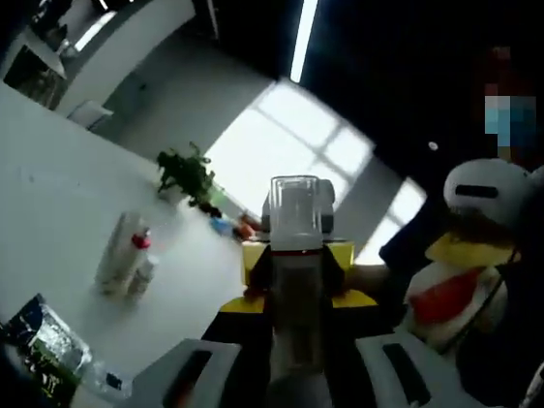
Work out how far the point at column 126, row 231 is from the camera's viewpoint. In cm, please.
Relative to the camera, the point at column 126, row 231 sits at a depth of 26 centimeters.
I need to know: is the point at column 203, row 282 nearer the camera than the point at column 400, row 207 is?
yep
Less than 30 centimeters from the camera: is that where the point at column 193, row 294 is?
nope
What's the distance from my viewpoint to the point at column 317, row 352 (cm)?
The camera sees the point at column 317, row 352 at a depth of 10 centimeters.
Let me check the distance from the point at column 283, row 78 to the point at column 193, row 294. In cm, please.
The segment joining the point at column 283, row 78 and the point at column 193, row 294 has a length of 305 centimeters.
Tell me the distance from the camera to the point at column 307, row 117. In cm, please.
Seen from the camera, the point at column 307, row 117 lies at a depth of 265 centimeters.
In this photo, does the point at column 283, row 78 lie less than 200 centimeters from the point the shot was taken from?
nope
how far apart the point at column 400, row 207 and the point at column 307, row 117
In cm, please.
The straight-line distance between the point at column 400, row 207 and the point at column 307, row 117 is 189 centimeters.
